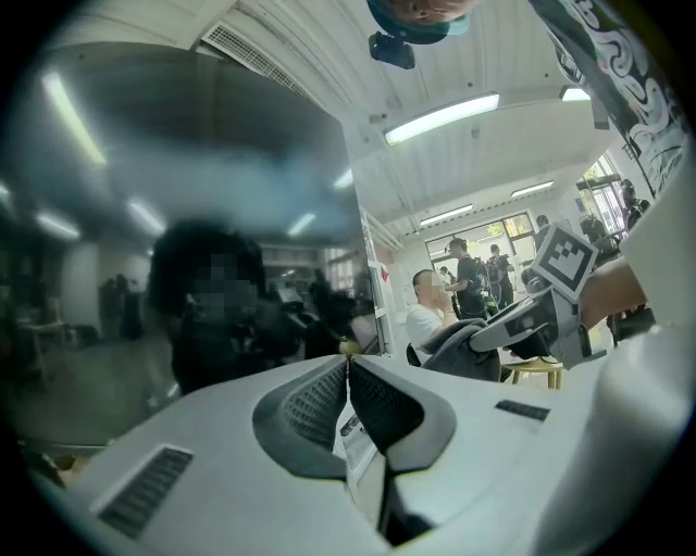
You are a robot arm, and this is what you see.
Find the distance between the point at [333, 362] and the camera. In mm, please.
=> Maybe 96 millimeters.
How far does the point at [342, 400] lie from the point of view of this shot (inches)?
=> Close to 3.8 inches.
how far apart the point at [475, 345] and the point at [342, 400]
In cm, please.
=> Somewhere around 19.9 centimeters.
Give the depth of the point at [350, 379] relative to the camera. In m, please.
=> I'd estimate 0.101 meters.
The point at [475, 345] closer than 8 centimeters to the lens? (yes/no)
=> no
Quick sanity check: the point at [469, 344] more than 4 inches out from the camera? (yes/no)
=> yes
